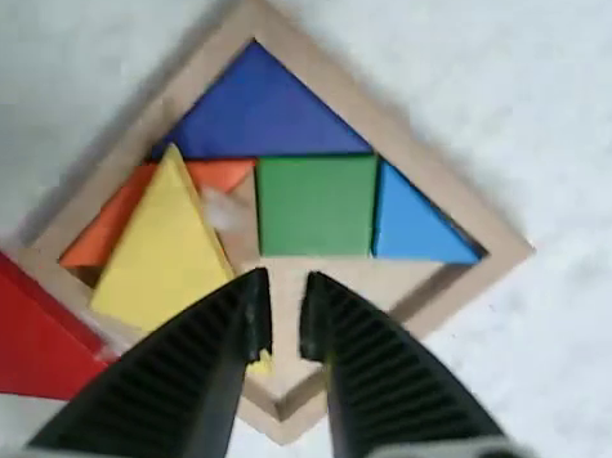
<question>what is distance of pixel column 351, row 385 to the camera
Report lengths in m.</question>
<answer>Estimated at 0.096 metres.</answer>
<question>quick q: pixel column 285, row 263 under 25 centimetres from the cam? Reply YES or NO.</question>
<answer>YES</answer>
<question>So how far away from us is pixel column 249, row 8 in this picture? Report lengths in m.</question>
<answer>It's roughly 0.152 metres from the lens.</answer>
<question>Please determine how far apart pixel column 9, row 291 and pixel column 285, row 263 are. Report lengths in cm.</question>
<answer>It's about 9.1 centimetres.</answer>
